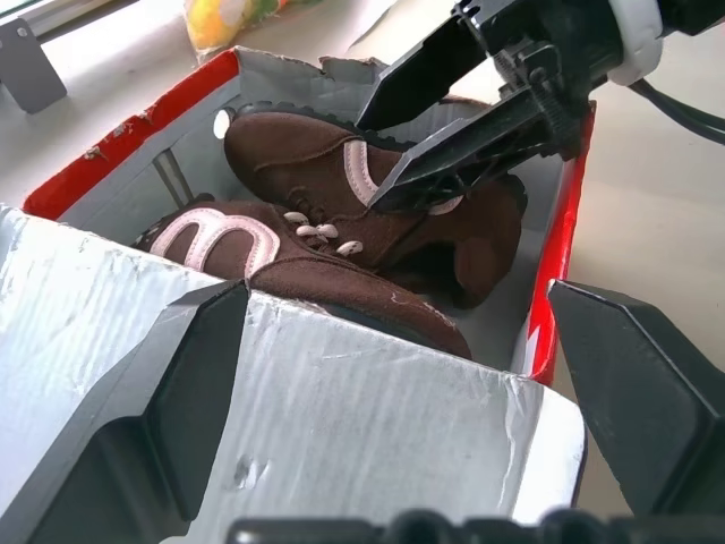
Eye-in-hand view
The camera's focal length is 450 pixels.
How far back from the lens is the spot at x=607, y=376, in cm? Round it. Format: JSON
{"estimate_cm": 8}
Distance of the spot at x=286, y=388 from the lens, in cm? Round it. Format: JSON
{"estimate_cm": 12}
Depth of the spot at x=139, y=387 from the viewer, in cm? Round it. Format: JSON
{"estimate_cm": 6}
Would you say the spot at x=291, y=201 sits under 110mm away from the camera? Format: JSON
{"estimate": false}
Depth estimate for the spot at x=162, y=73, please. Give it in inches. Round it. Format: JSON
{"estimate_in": 16}
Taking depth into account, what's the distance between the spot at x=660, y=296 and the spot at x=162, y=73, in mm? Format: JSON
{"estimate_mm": 436}
